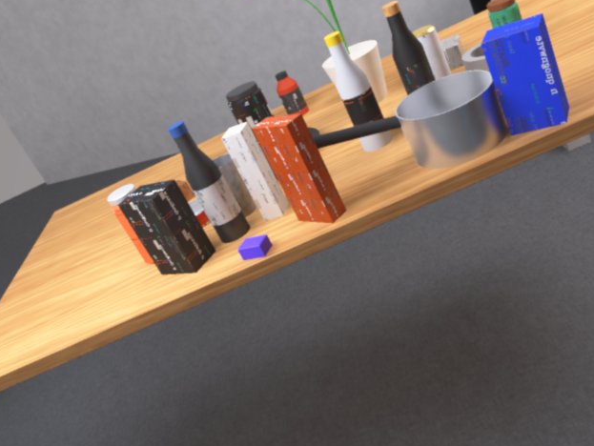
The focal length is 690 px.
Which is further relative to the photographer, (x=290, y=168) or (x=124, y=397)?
(x=124, y=397)

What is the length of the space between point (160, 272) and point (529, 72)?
71.6 centimetres

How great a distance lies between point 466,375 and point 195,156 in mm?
1030

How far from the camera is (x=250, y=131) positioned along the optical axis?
121.9 centimetres

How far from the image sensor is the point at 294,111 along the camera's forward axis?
5.646 ft

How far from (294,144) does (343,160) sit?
11.53 inches

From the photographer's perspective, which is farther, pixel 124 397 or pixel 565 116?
pixel 124 397

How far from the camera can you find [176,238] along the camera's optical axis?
1.178 meters

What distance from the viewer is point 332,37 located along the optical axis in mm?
1247

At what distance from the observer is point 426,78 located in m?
1.302

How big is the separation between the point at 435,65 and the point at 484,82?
248mm

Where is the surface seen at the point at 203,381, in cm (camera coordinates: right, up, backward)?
(-31.7, -53.9, -233.8)

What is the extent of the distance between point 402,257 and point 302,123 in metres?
1.450

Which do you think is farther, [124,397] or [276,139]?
[124,397]

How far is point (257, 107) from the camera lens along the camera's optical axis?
1661 millimetres

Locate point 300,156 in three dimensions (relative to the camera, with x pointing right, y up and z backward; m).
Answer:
(0.006, 0.105, -1.088)

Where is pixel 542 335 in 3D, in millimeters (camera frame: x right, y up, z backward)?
(652, -301, -1830)

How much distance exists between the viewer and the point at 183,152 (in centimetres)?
119.2

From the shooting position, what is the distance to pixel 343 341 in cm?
218.8

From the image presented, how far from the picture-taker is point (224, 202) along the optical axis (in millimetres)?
1224

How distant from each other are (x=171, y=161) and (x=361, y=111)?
762 millimetres
